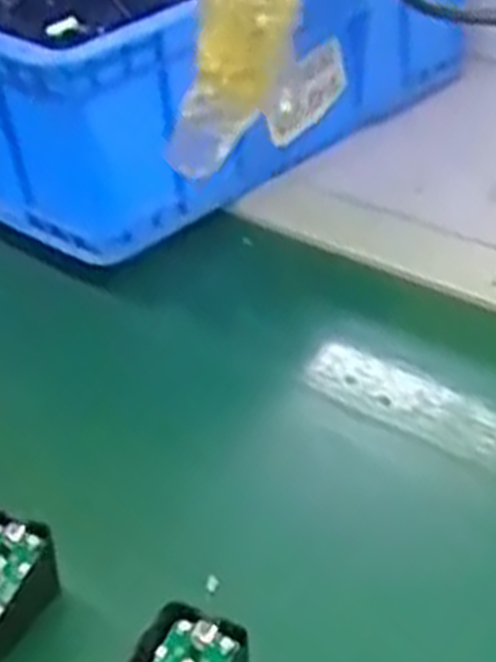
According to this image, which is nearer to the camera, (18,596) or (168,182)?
(18,596)

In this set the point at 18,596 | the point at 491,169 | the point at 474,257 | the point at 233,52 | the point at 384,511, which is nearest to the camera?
the point at 233,52

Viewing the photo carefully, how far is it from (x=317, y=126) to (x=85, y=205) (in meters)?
0.19

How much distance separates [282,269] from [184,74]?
5.50 inches

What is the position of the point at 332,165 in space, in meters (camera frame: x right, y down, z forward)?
(0.061, -0.120, 0.889)

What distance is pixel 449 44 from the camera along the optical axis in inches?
37.78

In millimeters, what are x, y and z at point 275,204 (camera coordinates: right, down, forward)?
(20, -89, 866)

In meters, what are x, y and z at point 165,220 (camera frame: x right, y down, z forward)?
(-0.053, -0.072, 0.816)

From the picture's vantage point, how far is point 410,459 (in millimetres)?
630

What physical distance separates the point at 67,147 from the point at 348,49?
22.0cm

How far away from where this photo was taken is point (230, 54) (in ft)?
0.62

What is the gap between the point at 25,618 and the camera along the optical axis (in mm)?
570

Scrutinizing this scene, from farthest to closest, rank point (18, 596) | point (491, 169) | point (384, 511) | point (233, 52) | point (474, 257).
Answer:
point (491, 169), point (474, 257), point (384, 511), point (18, 596), point (233, 52)

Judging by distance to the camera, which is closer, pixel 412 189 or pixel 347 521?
pixel 347 521

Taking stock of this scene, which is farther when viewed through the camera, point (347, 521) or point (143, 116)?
point (143, 116)

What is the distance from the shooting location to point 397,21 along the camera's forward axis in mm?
898

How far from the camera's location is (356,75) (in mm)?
902

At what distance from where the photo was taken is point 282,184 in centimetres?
87.5

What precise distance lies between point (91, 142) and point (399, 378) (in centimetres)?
25.7

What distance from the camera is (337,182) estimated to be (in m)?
0.88

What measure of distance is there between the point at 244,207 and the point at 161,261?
77 mm

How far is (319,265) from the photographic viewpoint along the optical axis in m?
0.81

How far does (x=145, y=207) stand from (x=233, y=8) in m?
0.62
